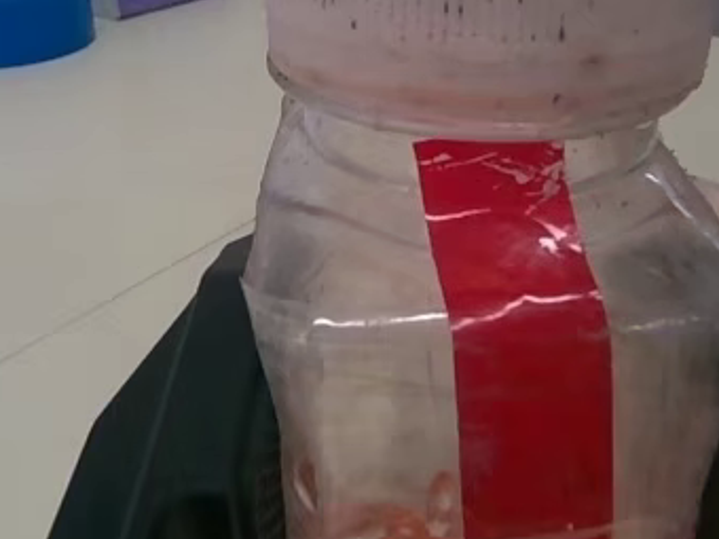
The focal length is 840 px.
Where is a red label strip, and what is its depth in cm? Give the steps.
Pixel: (521, 290)
Edge pixels: (458, 404), (612, 388)
Span in the image = √((612 - 458)² + (404 - 388)²) = 155 px
Actual span ≈ 1.1 cm
Depth = focal length · actual span / span in the image = 840 · 1.1 / 155 = 6.0 cm
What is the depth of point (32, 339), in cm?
27.8
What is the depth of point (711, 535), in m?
0.065
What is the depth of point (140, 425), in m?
0.063
